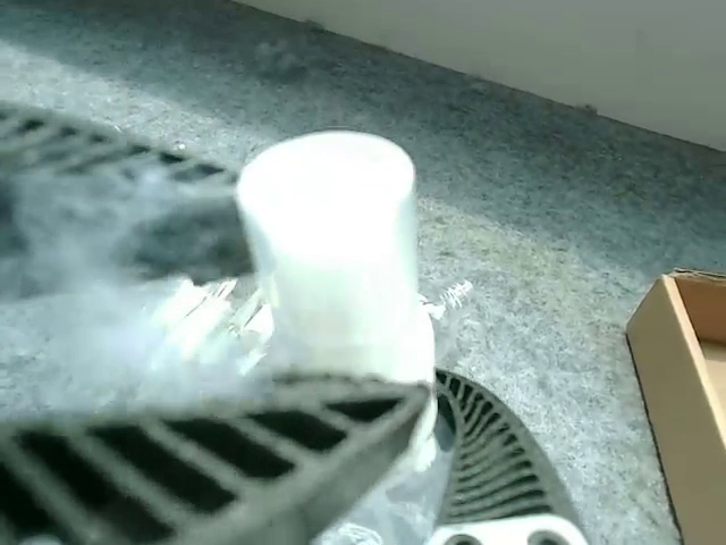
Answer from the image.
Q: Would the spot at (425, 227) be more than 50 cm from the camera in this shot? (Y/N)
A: N
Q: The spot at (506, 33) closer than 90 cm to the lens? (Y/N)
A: Y
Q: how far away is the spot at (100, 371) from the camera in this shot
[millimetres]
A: 217 mm
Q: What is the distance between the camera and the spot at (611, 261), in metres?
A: 0.301 m
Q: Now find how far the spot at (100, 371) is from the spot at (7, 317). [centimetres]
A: 5.6 cm
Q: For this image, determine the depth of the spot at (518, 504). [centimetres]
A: 8.0 cm
